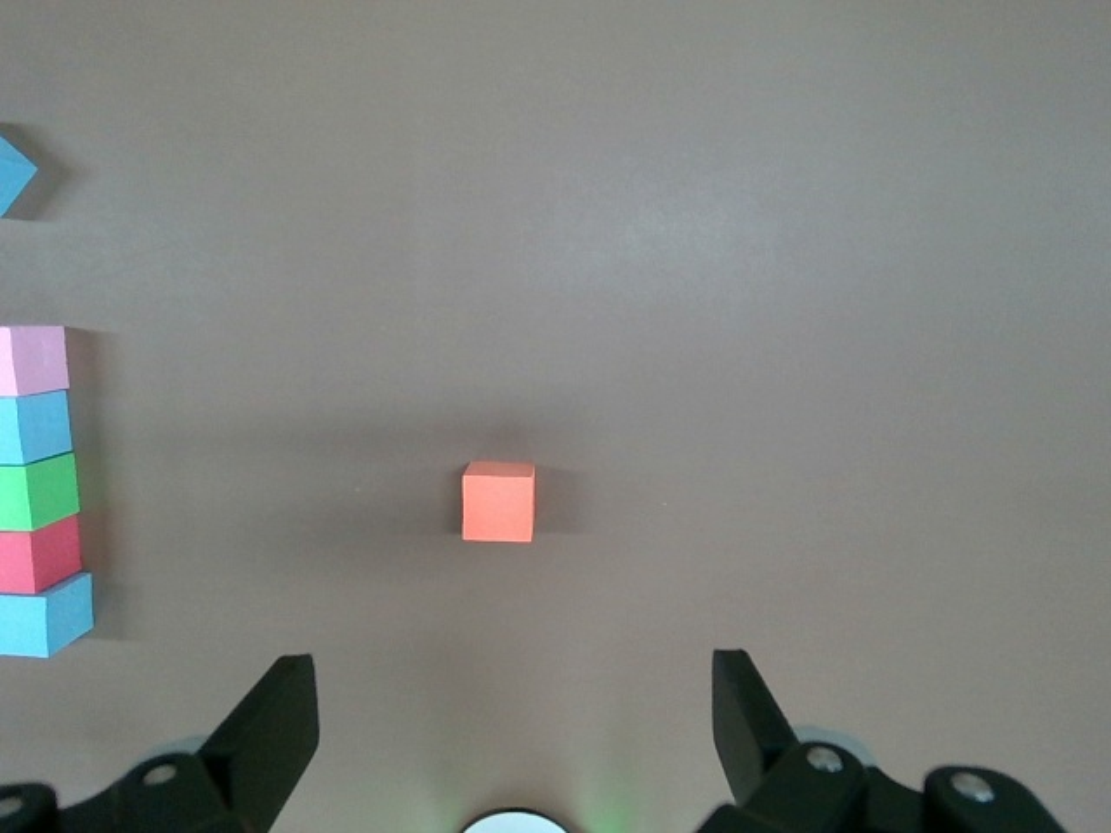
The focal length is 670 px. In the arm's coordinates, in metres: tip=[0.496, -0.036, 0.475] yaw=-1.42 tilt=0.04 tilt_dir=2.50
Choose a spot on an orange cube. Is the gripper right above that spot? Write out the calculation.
Orange cube: at (499, 490)
Spot straight below the gripper: (558, 408)
Offset right in the picture ≈ -0.051 m
Offset up in the picture ≈ -0.064 m
Picture right, in the arm's axes = (cos(yaw), sin(yaw)) = (cos(-1.42), sin(-1.42)) = (0.150, -0.989)
Picture up, in the arm's axes = (-sin(yaw), cos(yaw)) = (0.989, 0.150)
Move = offset right * picture right + offset up * picture up = -0.051 * (0.150, -0.989) + (-0.064) * (0.989, 0.150) = (-0.071, 0.041) m
Goal = tip + move = (0.496, -0.036) + (-0.071, 0.041) = (0.425, 0.005) m
Length of the move = sqrt((-0.071)^2 + 0.041^2) = 0.082 m
Lined up (within 0.02 m)? 0.082 >= 0.02, so no
